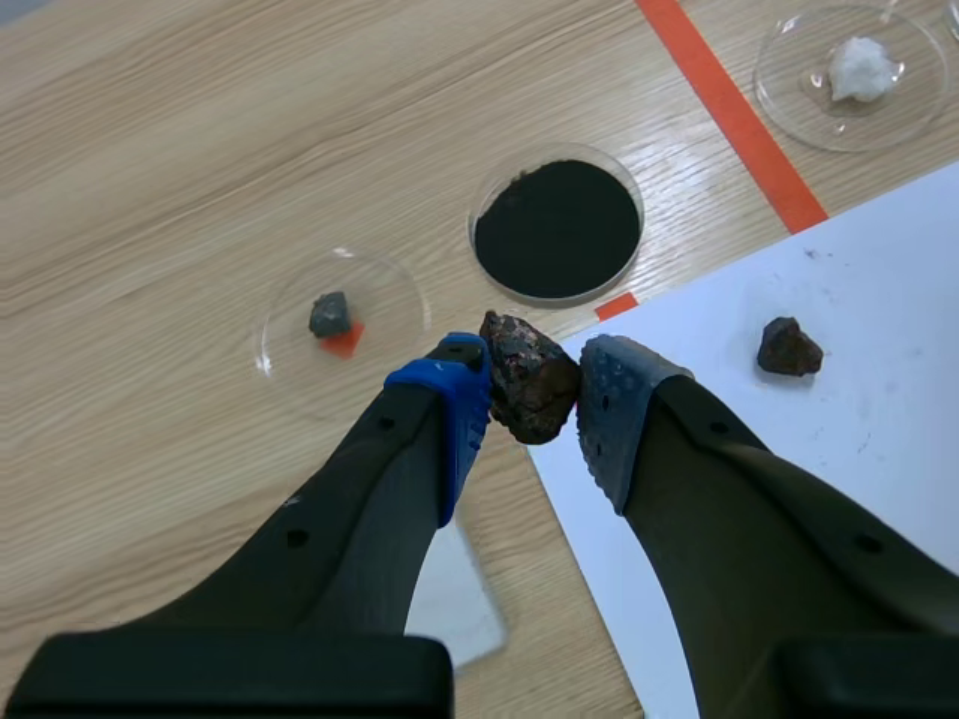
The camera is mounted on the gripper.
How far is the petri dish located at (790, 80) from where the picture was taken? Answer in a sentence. From the viewpoint of this photo, the petri dish located at (790, 80) is 12.1 in away.
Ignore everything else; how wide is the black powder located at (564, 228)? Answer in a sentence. Edge to edge, the black powder located at (564, 228) spans 3.2 in.
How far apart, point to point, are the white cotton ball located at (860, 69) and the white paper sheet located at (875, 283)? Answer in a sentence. The segment joining the white cotton ball located at (860, 69) and the white paper sheet located at (875, 283) has a length of 4.3 in.
